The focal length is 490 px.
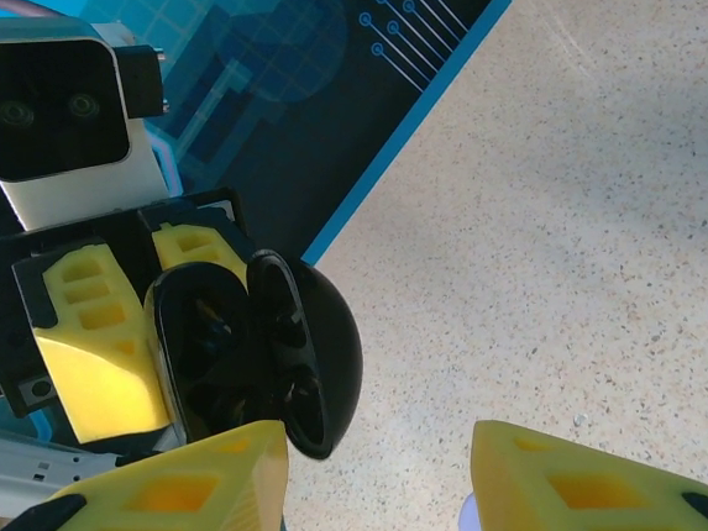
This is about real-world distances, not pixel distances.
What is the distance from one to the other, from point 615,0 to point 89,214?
538 millimetres

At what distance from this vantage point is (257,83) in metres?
0.67

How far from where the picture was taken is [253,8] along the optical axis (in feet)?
2.06

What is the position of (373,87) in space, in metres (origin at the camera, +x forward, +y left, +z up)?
(0.716, -0.030, 0.265)

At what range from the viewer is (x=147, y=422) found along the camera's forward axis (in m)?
0.12

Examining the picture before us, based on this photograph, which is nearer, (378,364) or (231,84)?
(378,364)

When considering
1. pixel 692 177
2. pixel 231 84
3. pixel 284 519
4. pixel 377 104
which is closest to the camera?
pixel 692 177

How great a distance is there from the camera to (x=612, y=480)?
0.07m

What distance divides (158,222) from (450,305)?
1.091ft

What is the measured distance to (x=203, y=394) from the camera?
11.0cm

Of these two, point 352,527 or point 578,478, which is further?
point 352,527

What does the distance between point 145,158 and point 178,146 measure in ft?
1.74

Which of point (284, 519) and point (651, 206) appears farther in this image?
point (284, 519)

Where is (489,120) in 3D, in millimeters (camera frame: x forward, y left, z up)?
(550, -156, 167)

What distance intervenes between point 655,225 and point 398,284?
265mm

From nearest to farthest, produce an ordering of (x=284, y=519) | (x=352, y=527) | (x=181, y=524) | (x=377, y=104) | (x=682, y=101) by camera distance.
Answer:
(x=181, y=524) < (x=682, y=101) < (x=352, y=527) < (x=284, y=519) < (x=377, y=104)

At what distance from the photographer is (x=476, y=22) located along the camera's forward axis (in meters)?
0.72

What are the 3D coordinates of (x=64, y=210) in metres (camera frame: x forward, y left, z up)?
(0.173, 0.102, 0.019)

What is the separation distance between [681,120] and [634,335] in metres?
0.18

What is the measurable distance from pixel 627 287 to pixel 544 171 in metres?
0.16

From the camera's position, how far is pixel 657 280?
0.31 metres

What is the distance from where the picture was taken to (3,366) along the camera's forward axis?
16.6 cm

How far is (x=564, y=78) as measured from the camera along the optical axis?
1.591ft
